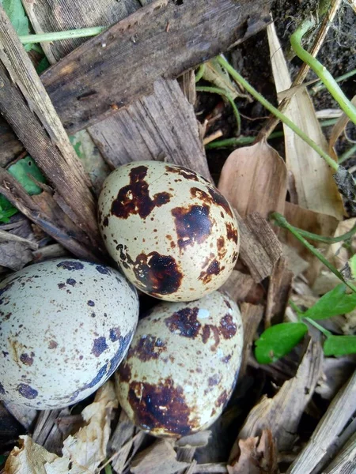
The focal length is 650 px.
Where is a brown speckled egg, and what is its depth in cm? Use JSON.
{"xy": [182, 366], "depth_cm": 12.4}
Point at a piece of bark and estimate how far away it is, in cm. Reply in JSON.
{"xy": [153, 131], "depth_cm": 13.2}
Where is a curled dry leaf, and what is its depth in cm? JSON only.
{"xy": [297, 149], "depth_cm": 14.1}
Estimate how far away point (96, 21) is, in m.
0.122
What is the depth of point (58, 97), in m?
0.124
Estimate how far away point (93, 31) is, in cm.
12.1
